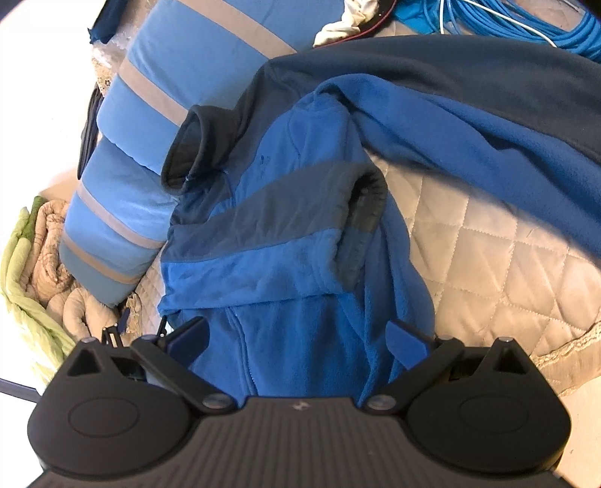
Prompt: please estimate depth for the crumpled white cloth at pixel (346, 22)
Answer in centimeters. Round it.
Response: 31 centimeters

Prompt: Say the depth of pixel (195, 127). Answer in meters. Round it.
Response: 0.48 meters

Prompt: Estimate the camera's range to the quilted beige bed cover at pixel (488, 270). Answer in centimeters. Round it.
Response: 17 centimeters

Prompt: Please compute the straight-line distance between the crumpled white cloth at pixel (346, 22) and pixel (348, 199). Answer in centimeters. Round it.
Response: 32 centimeters

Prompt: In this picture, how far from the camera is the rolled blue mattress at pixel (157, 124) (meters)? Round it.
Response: 0.49 meters

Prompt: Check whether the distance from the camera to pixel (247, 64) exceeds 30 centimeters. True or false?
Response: True

